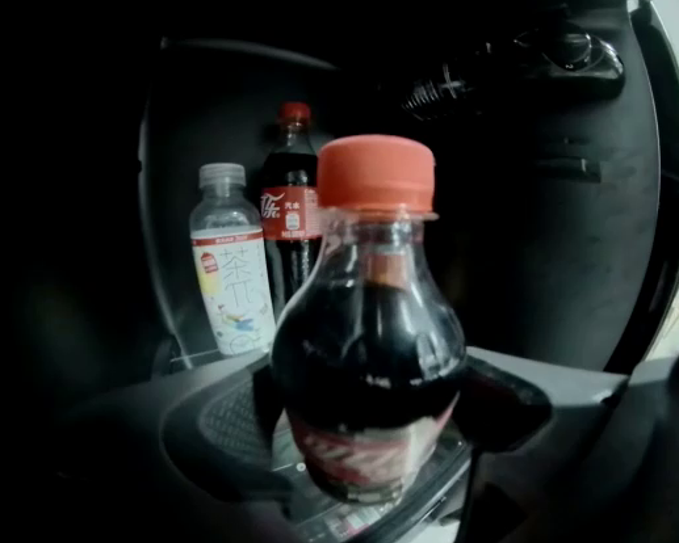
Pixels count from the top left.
is the camera less than 4 centimetres away from the spot at column 377, row 438
Yes or no?
No.
If I drew a straight line from the dark cola bottle at column 292, row 209 to the red-capped drink at column 367, row 346, how long would it be in cm?
Roughly 12.9 centimetres.
Say whether the dark cola bottle at column 292, row 209 is located less than 20 centimetres from the camera that shot this. Yes or no?
Yes.
What's the additional depth of the spot at column 233, row 349 compared with the red-capped drink at column 367, row 346 in cm?
Roughly 10.0 centimetres.
So how far away from us is the tea bottle at column 230, row 259 in this picture in cm?
Roughly 15.4 centimetres.
